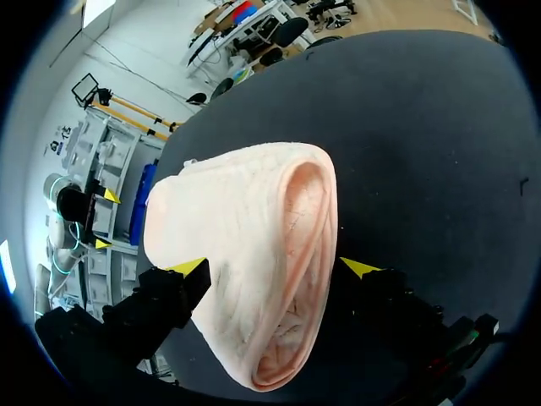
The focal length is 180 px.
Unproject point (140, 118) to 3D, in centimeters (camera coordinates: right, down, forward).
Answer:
(-151.4, -92.9, 142.7)

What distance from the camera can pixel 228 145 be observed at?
24.1cm

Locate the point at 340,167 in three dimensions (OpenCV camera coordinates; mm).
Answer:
(47, -24, 120)

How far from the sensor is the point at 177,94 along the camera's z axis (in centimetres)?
168.9

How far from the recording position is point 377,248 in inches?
3.52

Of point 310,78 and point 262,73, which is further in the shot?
point 262,73

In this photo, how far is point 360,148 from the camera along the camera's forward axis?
0.369 ft

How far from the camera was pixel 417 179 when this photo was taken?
8.1 centimetres

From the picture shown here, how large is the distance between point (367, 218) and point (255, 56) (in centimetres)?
276.0

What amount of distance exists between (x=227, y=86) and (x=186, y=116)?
34.73 inches

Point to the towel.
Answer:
(246, 246)

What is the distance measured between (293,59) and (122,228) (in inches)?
90.70

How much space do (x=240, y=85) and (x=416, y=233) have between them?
0.360 m

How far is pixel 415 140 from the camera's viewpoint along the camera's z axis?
3.35 inches

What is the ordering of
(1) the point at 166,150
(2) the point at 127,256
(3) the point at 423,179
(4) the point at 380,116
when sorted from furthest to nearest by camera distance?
(2) the point at 127,256 > (1) the point at 166,150 > (4) the point at 380,116 > (3) the point at 423,179

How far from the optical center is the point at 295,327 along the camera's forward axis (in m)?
0.093

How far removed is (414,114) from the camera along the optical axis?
8.7 centimetres

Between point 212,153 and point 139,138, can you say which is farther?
point 139,138
